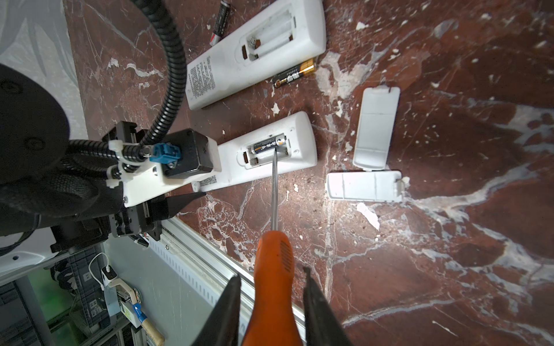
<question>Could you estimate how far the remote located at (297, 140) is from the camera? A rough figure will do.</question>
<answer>roughly 18 cm</answer>
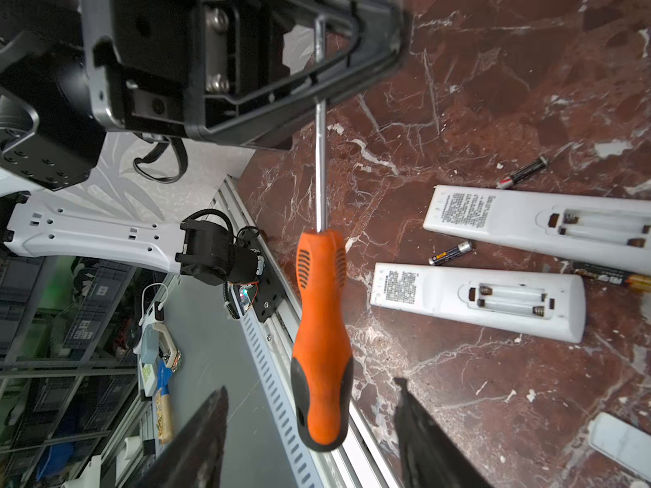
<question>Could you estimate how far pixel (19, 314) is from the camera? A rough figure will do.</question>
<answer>roughly 170 cm</answer>
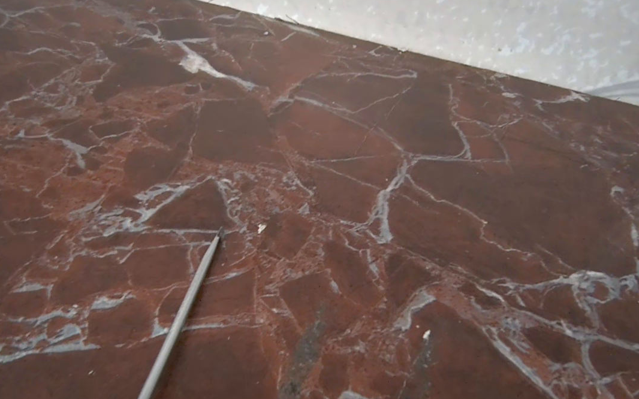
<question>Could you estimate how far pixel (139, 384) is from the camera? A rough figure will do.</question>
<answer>roughly 16 cm</answer>
